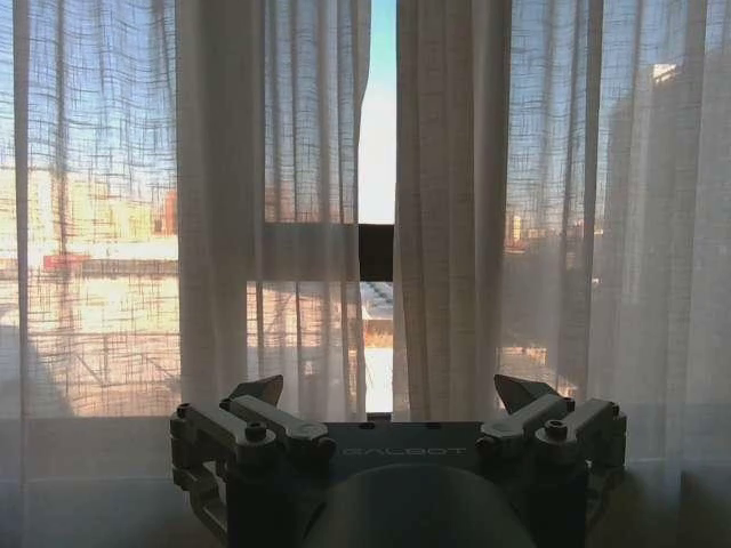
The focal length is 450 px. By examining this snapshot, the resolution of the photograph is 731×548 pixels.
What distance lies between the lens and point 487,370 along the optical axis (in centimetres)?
63.2
